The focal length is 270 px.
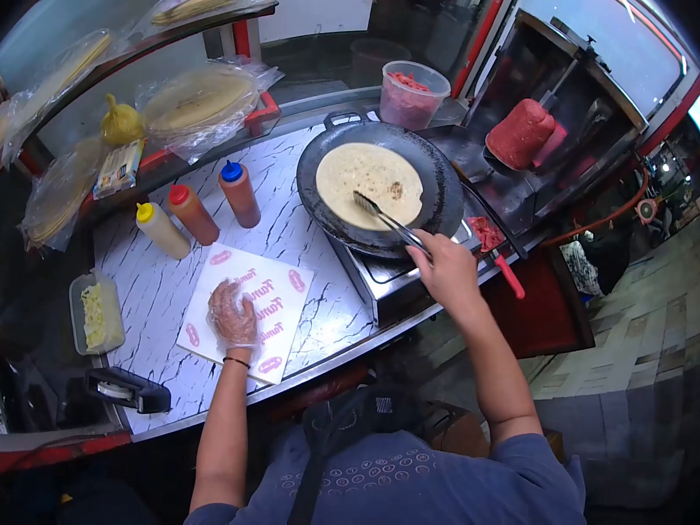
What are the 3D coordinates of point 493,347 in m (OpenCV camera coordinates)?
(0.206, 0.119, 0.331)

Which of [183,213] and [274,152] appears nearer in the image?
[183,213]

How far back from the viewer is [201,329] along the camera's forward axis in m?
0.51

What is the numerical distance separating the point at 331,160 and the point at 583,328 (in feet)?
3.26

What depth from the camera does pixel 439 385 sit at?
1534 mm

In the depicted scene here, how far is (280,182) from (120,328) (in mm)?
552

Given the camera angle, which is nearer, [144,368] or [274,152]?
[144,368]

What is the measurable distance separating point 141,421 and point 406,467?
59.6 centimetres

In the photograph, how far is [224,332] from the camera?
46.0 centimetres

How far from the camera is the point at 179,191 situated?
0.42m

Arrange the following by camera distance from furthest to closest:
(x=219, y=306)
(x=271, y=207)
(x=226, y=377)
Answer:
(x=271, y=207) > (x=219, y=306) > (x=226, y=377)

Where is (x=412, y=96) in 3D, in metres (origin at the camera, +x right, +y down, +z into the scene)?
(0.191, -0.501, 0.685)

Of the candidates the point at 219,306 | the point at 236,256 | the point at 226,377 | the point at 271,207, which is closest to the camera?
the point at 226,377

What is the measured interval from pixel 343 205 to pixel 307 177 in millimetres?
88

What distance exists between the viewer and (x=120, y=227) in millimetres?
557

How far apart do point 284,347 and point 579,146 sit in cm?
92.8

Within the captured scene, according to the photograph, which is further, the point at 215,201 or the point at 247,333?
the point at 215,201

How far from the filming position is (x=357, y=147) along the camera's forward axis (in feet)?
1.78

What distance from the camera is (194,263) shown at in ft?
1.84

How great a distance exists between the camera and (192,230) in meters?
0.50

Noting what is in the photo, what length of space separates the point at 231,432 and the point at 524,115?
87.8 centimetres

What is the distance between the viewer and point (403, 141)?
560 millimetres

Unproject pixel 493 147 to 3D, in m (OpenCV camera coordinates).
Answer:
(0.368, -0.296, 0.575)
